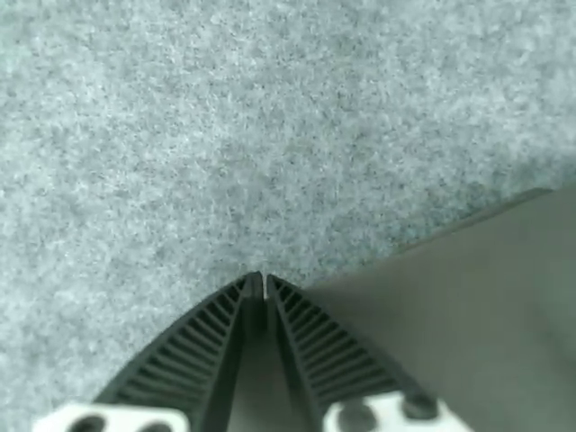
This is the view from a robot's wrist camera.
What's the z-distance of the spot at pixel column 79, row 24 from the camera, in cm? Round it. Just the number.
14
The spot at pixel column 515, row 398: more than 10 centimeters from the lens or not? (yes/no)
Yes
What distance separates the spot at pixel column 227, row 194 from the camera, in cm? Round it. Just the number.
14
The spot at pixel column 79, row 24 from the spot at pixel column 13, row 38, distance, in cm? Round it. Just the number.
2
